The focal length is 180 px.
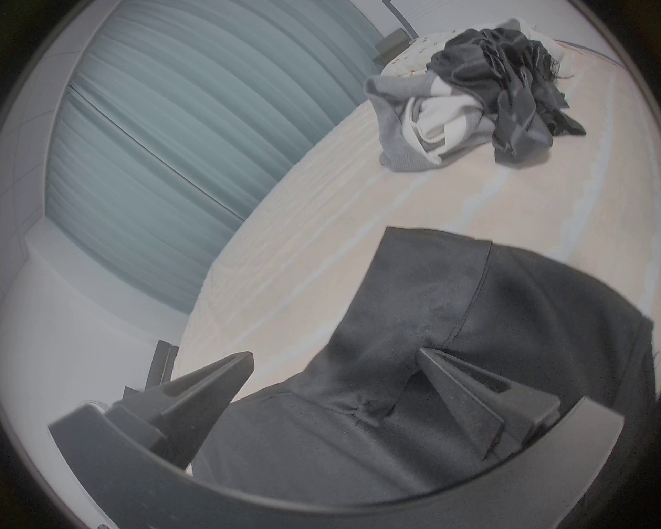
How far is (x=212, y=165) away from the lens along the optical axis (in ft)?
3.40

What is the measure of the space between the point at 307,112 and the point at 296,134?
0.558 ft

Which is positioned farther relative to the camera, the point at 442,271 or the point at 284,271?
the point at 284,271

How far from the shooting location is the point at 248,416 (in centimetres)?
15.5

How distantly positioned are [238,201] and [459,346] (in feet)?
4.97

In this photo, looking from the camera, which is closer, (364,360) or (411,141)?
(364,360)

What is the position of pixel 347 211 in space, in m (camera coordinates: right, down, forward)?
(0.025, -0.075, 0.247)

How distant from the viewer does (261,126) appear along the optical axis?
3.152ft

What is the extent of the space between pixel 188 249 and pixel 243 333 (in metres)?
1.64

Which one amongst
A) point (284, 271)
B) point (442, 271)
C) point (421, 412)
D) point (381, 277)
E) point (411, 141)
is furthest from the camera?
point (284, 271)

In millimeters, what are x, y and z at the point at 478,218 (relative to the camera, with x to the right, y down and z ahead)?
(116, -36, 113)

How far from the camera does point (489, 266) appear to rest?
0.272ft

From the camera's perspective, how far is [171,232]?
1.24 metres

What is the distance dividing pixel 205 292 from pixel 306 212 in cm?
83.6

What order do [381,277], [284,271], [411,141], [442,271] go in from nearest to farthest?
1. [442,271]
2. [381,277]
3. [411,141]
4. [284,271]

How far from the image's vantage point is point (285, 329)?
0.666ft

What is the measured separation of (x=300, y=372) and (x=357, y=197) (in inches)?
9.06

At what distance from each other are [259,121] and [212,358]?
1.32m

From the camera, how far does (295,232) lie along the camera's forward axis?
336 millimetres

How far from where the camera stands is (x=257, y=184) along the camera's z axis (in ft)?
3.96

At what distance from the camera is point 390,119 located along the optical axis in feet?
0.59

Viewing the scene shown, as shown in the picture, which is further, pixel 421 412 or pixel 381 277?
pixel 381 277

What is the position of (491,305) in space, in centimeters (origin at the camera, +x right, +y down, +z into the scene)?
(8.8, 2.2, 7.5)
